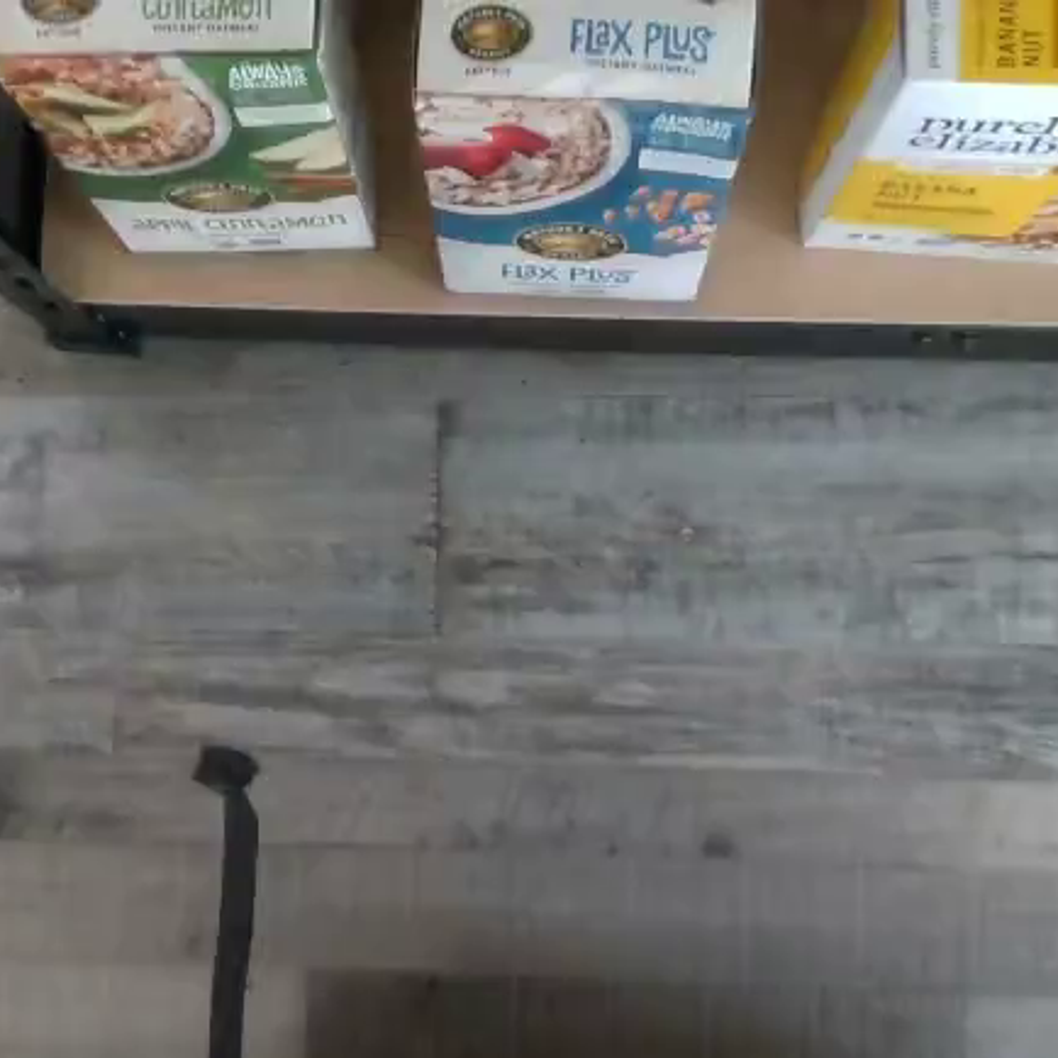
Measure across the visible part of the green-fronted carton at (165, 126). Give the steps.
Actual span ≈ 13.6 cm
Edge pixels: (35, 126), (362, 126)
Apparent span = 362 - 35 = 327 px
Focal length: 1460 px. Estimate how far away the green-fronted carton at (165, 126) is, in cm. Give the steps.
Depth = focal length × actual span / apparent span = 1460 × 13.6 / 327 = 60.7 cm
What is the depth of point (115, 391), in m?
0.83
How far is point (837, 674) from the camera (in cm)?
79.2
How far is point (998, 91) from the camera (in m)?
0.54
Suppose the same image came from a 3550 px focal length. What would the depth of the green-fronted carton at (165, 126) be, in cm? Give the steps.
Depth = focal length × actual span / apparent span = 3550 × 13.6 / 327 = 147.6 cm
